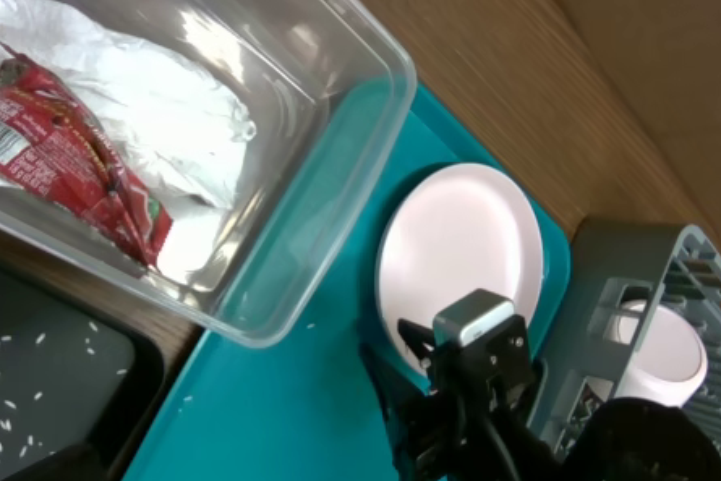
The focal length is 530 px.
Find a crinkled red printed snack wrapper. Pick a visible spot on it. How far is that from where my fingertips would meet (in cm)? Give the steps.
Where the fingertips would meet: at (353, 473), depth ≈ 9.5 cm
Crinkled red printed snack wrapper: at (12, 115), depth ≈ 24.0 cm
Forward = object depth - fingertip depth = 24.0 - 9.5 = 14.5 cm
Right of the fingertips ≈ -15.9 cm
Down from the fingertips ≈ -11.3 cm
Distance = √(forward² + right² + down²) = √(14.5² + (-15.9)² + (-11.3)²) = 24.3 cm
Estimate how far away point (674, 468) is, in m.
0.227
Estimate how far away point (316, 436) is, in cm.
41.1
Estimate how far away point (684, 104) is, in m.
0.535
